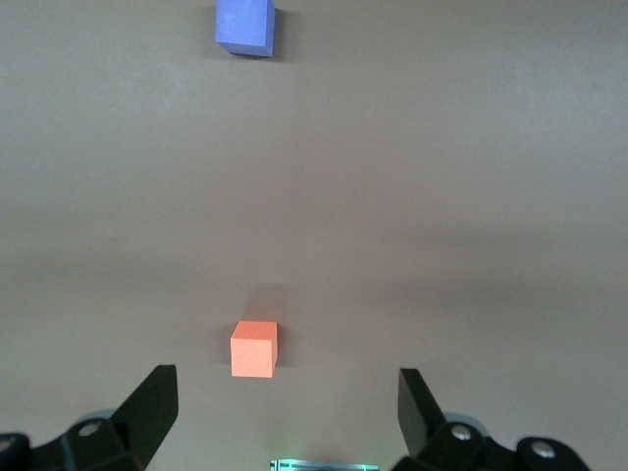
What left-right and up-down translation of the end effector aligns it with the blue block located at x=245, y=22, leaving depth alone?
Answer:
Correction is 68 mm to the left and 276 mm up.
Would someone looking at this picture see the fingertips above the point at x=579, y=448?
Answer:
Yes.
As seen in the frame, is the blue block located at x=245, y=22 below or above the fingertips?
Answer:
The blue block located at x=245, y=22 appears above the fingertips in the frame.
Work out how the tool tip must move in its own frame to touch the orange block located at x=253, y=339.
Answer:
The fingertips will meet the orange block located at x=253, y=339 after a gripper-frame move of 78 mm to the left, 135 mm down and 381 mm forward.
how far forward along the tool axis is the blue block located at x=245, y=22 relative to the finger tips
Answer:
The blue block located at x=245, y=22: 308 mm.
